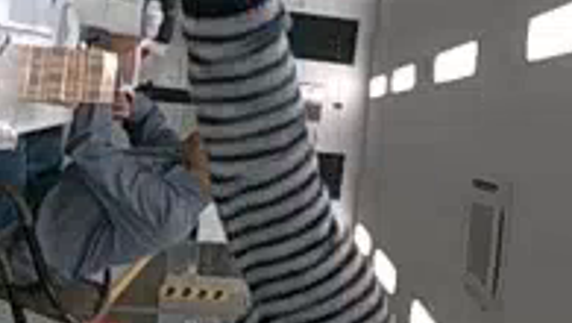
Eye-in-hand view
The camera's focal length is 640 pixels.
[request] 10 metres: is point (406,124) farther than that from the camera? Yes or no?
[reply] no
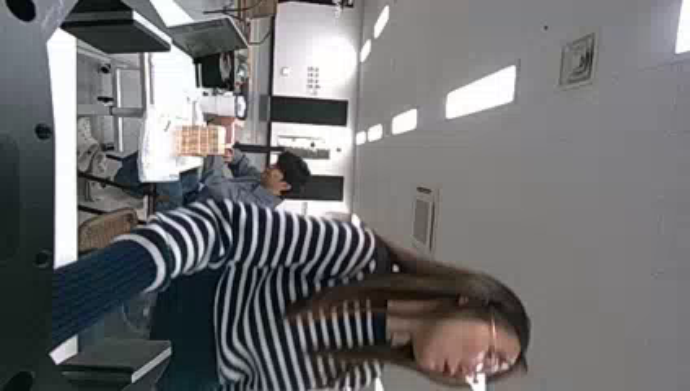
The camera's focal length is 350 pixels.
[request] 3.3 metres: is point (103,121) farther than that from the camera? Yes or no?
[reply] no
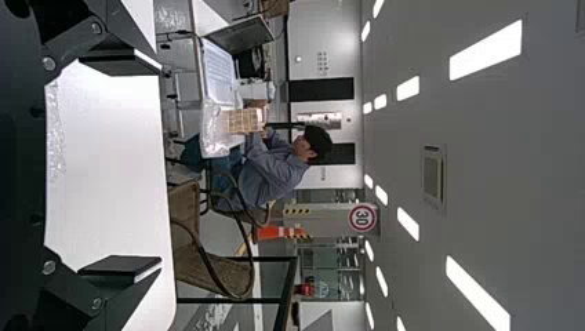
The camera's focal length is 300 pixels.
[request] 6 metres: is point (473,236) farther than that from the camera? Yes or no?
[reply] no
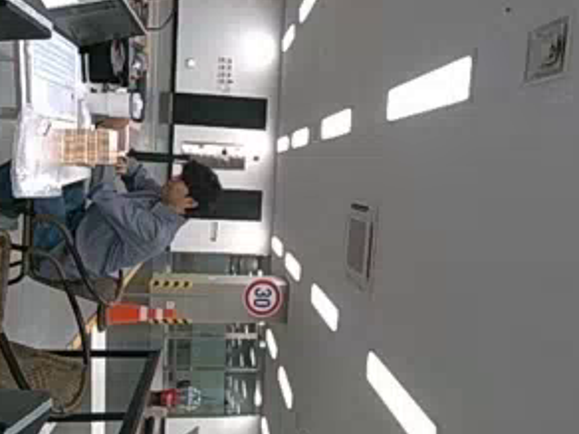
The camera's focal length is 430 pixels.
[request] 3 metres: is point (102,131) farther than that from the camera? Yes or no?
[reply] no
